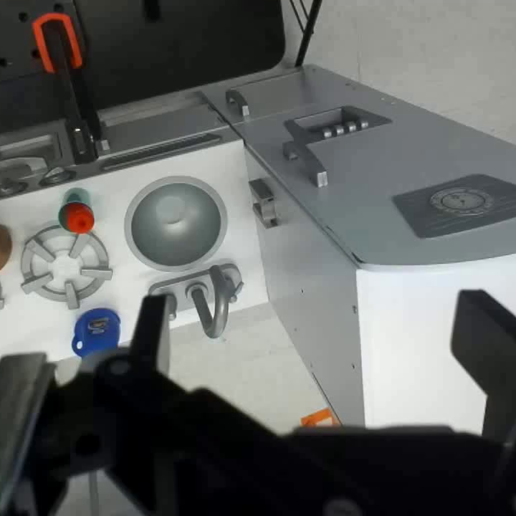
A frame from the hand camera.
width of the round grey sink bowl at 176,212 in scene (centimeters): 16.1
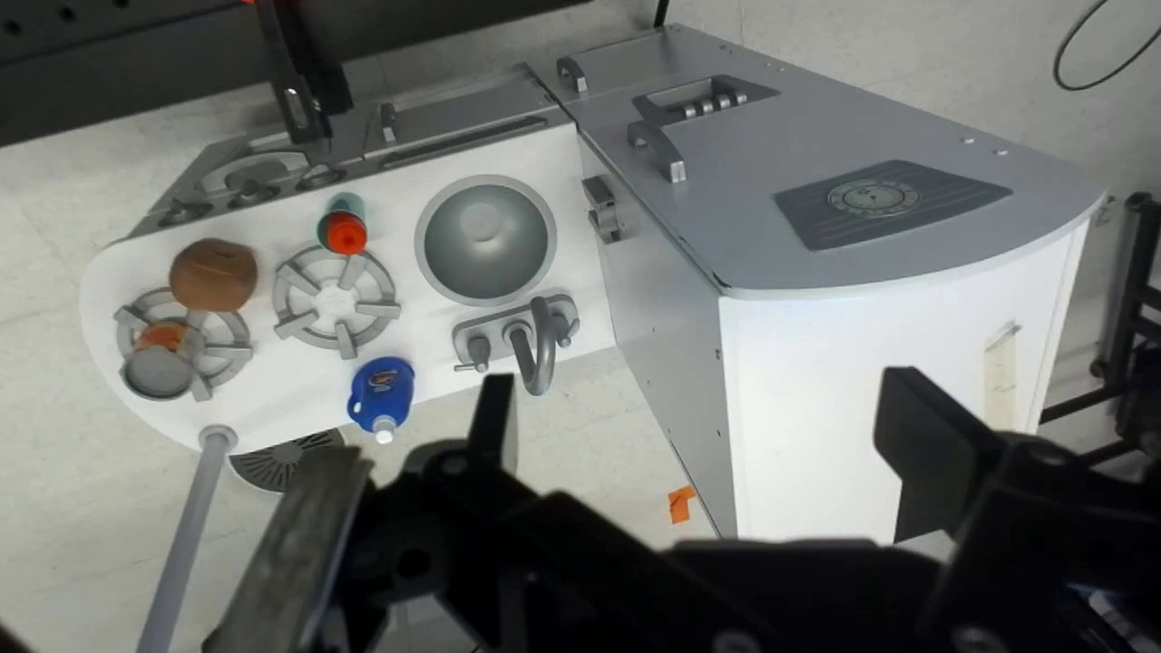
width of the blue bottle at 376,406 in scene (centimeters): 7.3
